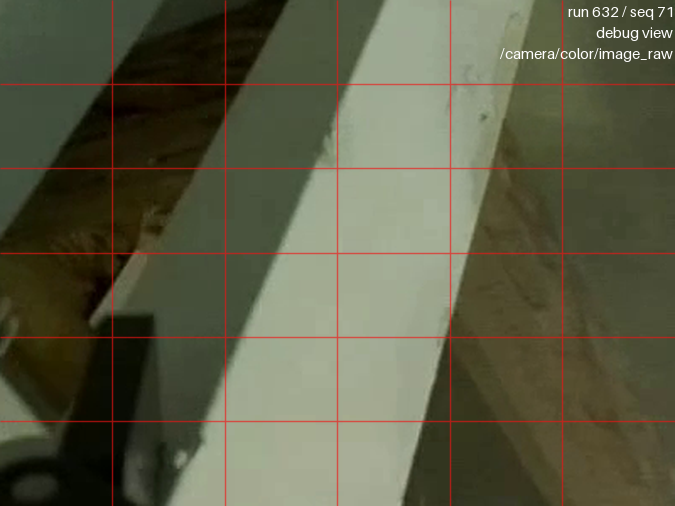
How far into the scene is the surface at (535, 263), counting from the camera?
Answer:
0.463 meters
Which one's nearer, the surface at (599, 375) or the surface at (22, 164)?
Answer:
the surface at (22, 164)
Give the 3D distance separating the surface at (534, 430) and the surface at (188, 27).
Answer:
0.198 meters
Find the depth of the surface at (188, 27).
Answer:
0.473 meters
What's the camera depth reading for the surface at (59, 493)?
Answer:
0.113 meters
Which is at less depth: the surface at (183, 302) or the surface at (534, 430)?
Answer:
the surface at (183, 302)
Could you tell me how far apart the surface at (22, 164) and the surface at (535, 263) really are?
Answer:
0.276 meters
